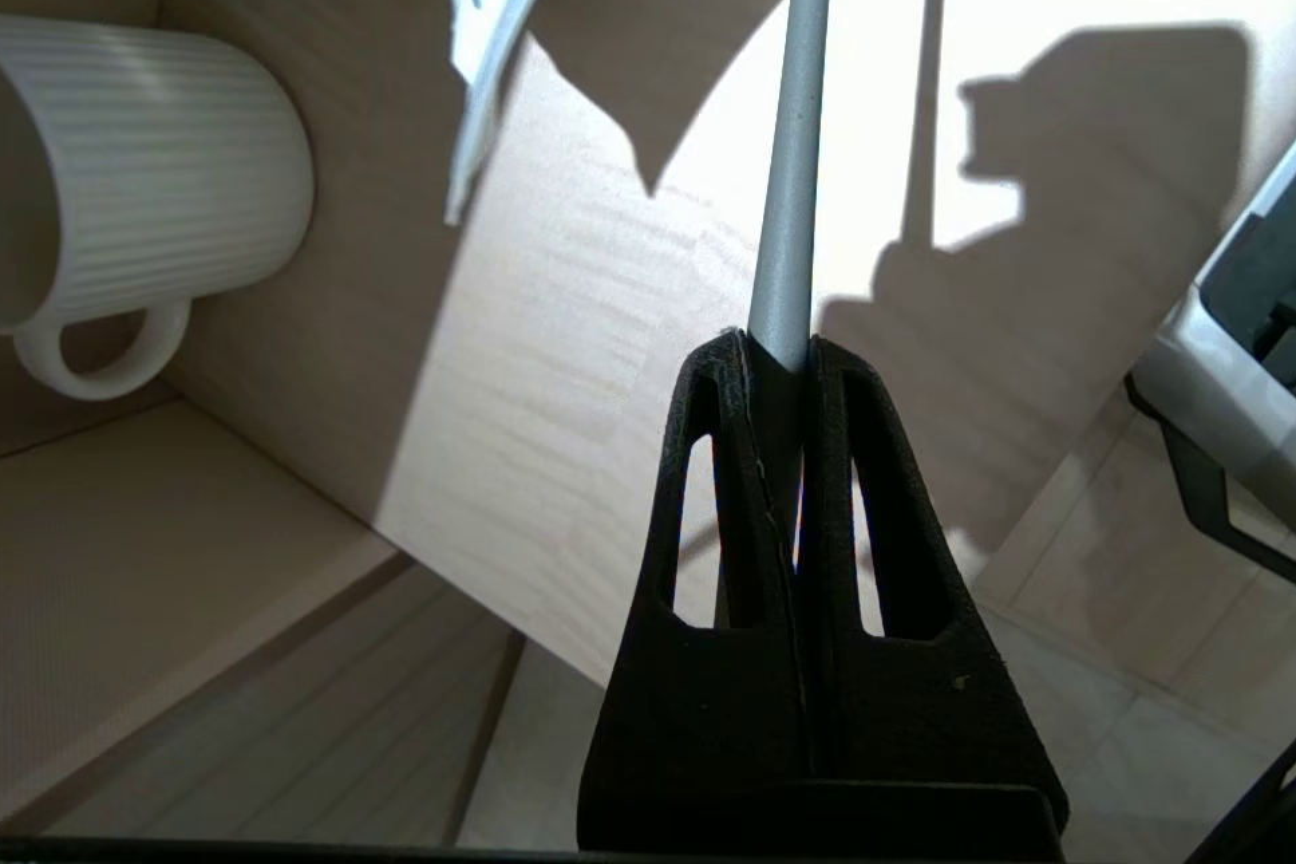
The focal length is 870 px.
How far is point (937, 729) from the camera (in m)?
0.075
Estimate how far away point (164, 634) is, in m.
0.280
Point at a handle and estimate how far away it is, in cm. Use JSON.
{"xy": [106, 383], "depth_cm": 30.4}
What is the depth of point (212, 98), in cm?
27.5
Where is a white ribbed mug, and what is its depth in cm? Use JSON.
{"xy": [83, 156], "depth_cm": 23.4}
